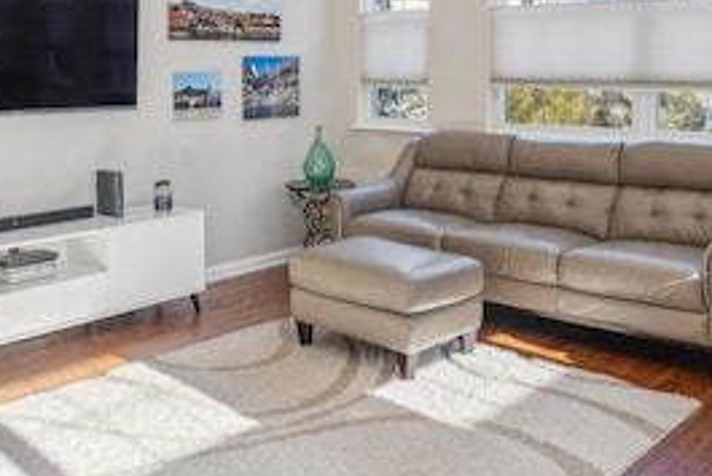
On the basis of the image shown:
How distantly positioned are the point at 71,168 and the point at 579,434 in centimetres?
294

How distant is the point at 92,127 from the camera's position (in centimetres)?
466

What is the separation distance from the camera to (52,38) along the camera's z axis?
427 centimetres

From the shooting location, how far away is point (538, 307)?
14.2ft

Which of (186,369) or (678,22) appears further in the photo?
(678,22)

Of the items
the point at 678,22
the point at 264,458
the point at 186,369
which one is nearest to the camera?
the point at 264,458

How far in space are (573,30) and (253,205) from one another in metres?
2.35

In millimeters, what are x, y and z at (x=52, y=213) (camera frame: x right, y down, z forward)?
(-1601, -138, 4391)

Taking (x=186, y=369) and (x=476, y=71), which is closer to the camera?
(x=186, y=369)

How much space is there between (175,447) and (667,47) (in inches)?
132

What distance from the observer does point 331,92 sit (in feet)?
20.0

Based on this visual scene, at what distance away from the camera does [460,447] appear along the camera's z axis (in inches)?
125

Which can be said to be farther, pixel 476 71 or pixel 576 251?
pixel 476 71

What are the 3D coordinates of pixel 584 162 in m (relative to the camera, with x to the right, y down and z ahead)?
(1.28, -0.44, 4.76)

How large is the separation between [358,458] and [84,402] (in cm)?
121

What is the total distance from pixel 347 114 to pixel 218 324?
2.10 m

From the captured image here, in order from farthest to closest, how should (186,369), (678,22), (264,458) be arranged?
(678,22) > (186,369) > (264,458)

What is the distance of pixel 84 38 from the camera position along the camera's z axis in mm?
4420

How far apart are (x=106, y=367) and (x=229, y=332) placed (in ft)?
2.35

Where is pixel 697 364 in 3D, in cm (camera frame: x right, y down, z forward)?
(158, 56, 411)

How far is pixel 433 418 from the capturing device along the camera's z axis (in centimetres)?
343

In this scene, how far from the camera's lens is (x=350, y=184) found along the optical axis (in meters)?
6.02

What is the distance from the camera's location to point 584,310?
419 centimetres
